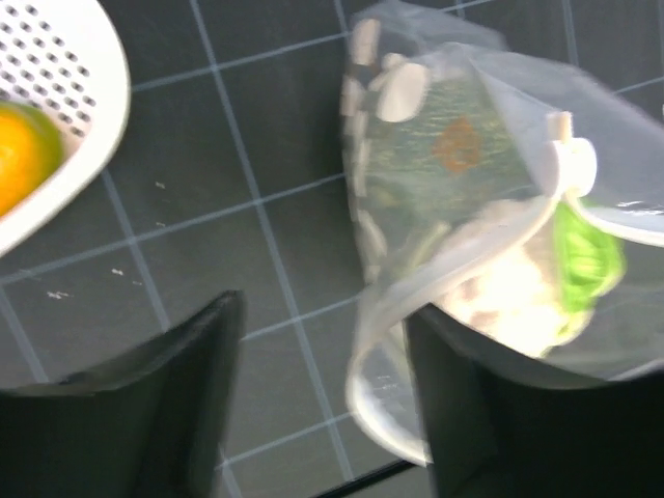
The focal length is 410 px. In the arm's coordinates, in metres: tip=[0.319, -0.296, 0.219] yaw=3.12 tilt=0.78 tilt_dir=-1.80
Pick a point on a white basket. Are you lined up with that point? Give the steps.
White basket: at (63, 62)
Spot straight below the gripper: (276, 244)
Gap right in the picture ≈ -0.151 m
Gap up in the picture ≈ 0.135 m
Picture right, in the arm's axes = (cos(yaw), sin(yaw)) = (cos(3.12), sin(3.12)) = (-1.000, 0.022)
Picture up, in the arm's axes = (-sin(yaw), cos(yaw)) = (-0.022, -1.000)
Move = gap right × picture right + gap up × picture up = -0.151 × (-1.000, 0.022) + 0.135 × (-0.022, -1.000) = (0.148, -0.138) m
Goal = tip + move = (0.319, -0.296) + (0.148, -0.138) = (0.467, -0.434) m
Length of the move = √(0.148² + (-0.138)²) = 0.202 m
Lined up (within 0.02 m)? 0.202 ≥ 0.02, so no
